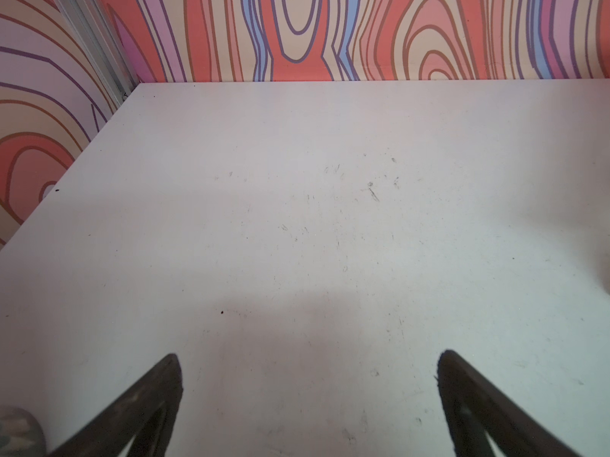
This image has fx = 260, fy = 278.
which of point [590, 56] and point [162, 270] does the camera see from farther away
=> As for point [590, 56] and point [162, 270], the farther away is point [590, 56].
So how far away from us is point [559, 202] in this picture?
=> From where the picture was taken, point [559, 202] is about 22.1 centimeters away.
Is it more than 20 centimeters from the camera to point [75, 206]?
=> yes
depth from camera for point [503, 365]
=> Point [503, 365] appears at a camera distance of 15.3 centimeters.
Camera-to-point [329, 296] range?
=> Point [329, 296] lies at roughly 18.0 centimeters from the camera.
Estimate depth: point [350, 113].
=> In camera coordinates, point [350, 113] has a depth of 31.3 centimeters.
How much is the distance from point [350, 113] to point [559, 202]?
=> Point [350, 113] and point [559, 202] sit about 22.0 centimeters from each other.
